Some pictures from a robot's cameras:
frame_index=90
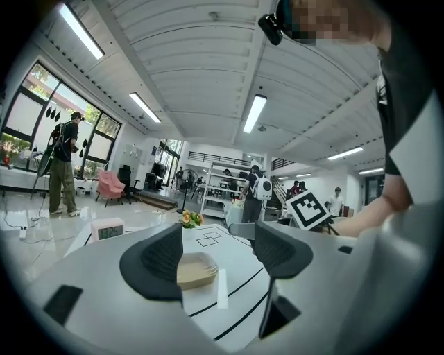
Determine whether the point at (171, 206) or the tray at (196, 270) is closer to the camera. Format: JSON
{"result": "tray at (196, 270)"}
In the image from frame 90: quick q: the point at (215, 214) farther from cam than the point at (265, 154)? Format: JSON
{"result": false}
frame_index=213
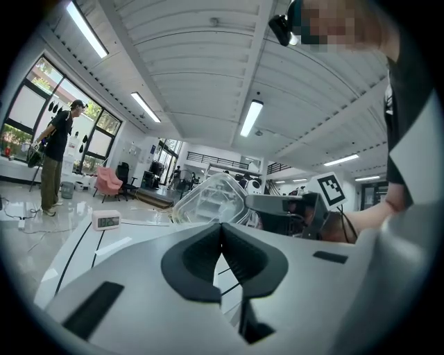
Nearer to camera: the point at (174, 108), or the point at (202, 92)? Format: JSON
{"result": "point at (202, 92)"}
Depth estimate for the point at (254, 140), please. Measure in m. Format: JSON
{"result_m": 3.23}
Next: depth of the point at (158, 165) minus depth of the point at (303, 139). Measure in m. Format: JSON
{"result_m": 1.70}
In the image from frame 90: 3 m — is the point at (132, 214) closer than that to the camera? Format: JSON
{"result": true}
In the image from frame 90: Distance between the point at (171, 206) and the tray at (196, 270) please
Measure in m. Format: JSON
{"result_m": 3.28}
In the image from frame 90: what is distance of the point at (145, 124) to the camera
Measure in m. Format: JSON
{"result_m": 3.28}
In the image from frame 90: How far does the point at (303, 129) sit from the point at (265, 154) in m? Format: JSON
{"result_m": 1.62}
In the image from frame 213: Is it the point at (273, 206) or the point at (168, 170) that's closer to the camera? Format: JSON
{"result": "point at (273, 206)"}
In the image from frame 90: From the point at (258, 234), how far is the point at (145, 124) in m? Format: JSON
{"result_m": 4.76}
